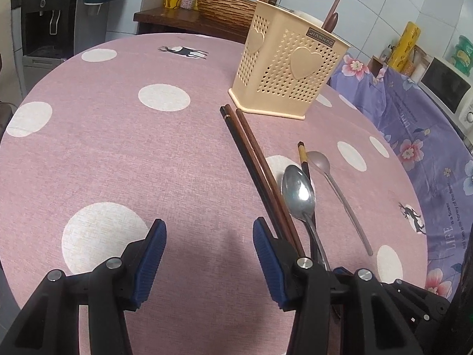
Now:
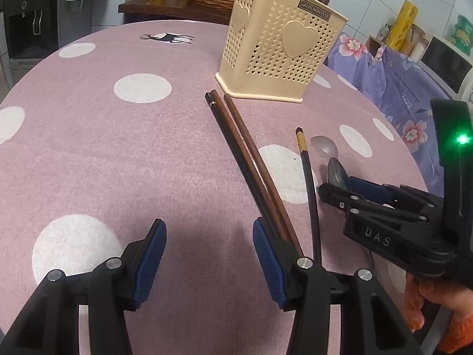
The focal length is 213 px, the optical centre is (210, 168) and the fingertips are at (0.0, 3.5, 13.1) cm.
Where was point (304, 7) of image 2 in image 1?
[312, 35]
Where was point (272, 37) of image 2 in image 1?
[282, 61]
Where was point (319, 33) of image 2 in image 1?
[323, 58]
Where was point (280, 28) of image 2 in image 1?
[290, 53]
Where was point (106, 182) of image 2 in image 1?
[135, 177]
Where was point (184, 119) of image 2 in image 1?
[202, 129]
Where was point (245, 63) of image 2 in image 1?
[257, 83]
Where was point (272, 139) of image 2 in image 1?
[277, 151]
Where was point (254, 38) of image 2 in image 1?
[266, 61]
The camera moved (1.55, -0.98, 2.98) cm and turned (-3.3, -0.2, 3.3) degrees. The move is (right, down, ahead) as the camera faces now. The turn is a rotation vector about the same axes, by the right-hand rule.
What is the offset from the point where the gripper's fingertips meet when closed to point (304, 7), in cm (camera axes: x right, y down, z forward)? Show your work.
Same point in image 1: (312, 35)
Lens distortion: too large to triangulate
Estimated depth ≈ 16.7 cm
Right of the camera ≈ 10.4 cm
Down from the camera ≈ -17.7 cm
From the fingertips = (right, down, depth) − fingertips = (10.4, -17.7, 16.7) − (0.0, 3.5, 13.1) = (10.4, -21.2, 3.6) cm
Between the fingers? no
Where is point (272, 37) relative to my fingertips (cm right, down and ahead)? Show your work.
Same point in image 1: (282, 61)
Lens distortion: too large to triangulate
Estimated depth ≈ 19.8 cm
Right of the camera ≈ 6.9 cm
Down from the camera ≈ -14.5 cm
From the fingertips = (right, down, depth) − fingertips = (6.9, -14.5, 19.8) − (0.0, 3.5, 13.1) = (6.9, -18.0, 6.7) cm
Between the fingers? no
